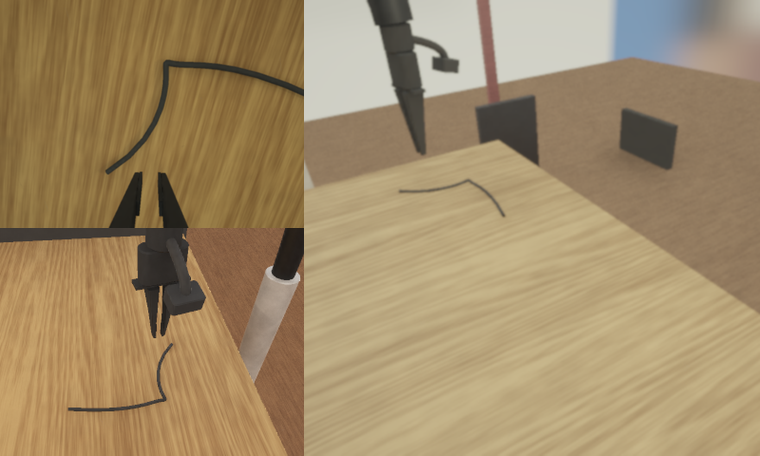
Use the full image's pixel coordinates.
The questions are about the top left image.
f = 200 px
distance point (265, 217) and point (111, 130)
I need it in centimetres. Number only.
21.6

Judging from the image, how far is point (261, 62) from point (264, 124) in centimetres? Number only.
6.7

Distance, point (238, 31) to point (77, 4) in centimetres? Number only.
15.9

How far is point (265, 217) from where the picture was taken in centimetres? Number only.
24.6

